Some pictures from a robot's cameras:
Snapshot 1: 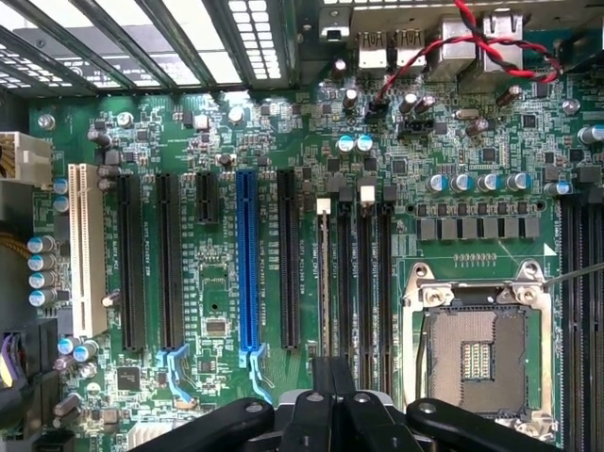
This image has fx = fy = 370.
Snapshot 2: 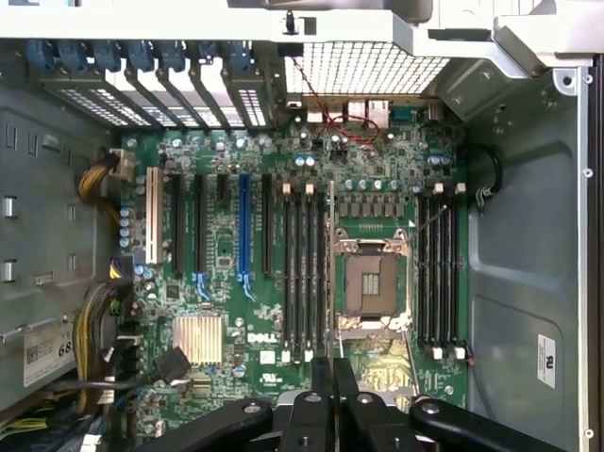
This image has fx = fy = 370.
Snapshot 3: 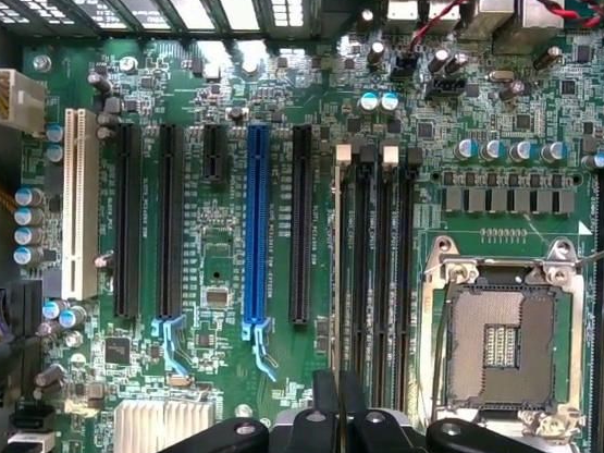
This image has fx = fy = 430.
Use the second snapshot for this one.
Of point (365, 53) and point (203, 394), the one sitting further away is point (203, 394).
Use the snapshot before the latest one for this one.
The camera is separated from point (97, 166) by 276 millimeters.
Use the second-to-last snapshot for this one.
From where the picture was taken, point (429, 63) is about 252 millimeters away.
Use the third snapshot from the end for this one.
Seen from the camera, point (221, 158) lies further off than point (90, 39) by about 48 millimeters.
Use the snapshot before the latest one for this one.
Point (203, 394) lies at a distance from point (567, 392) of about 283 millimeters.
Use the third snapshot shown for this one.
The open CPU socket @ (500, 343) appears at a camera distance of 201 millimeters.
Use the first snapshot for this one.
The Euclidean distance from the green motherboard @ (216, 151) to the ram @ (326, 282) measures 88 millimeters.
